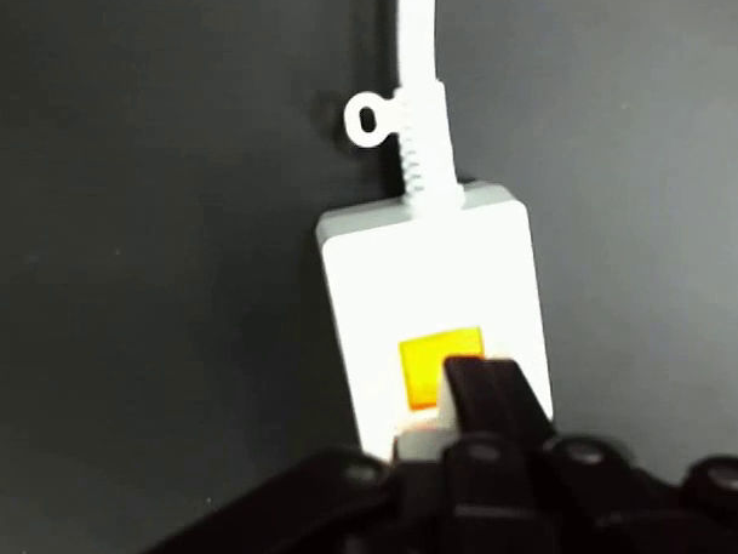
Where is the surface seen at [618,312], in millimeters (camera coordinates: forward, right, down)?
(261, 72, 10)

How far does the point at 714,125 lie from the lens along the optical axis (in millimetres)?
250

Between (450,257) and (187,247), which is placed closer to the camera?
(450,257)

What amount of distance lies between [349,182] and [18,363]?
10.7 cm

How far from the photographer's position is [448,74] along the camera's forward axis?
24.1 centimetres

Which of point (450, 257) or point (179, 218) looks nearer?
point (450, 257)

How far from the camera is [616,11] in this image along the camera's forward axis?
24.1cm

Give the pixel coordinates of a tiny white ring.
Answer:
(355, 124)

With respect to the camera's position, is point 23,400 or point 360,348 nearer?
point 360,348

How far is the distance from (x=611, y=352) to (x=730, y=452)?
52 mm

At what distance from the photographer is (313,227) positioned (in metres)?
0.246

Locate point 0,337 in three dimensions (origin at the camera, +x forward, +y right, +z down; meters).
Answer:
(0.245, -0.104, 0.017)

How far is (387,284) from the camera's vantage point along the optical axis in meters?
0.219

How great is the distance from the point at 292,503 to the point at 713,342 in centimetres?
19.1

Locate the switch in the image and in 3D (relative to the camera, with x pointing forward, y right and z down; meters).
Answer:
(422, 366), at (0.224, 0.013, 0.023)

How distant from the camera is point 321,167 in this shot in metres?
0.243

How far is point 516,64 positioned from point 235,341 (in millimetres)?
108

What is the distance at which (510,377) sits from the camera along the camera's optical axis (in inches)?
6.23

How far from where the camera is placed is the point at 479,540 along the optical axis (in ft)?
0.324
